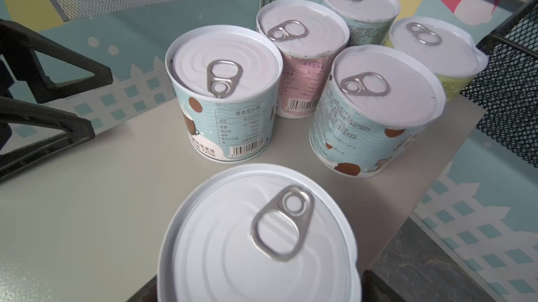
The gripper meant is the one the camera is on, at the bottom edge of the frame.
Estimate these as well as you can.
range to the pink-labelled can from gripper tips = 16.9 centimetres.
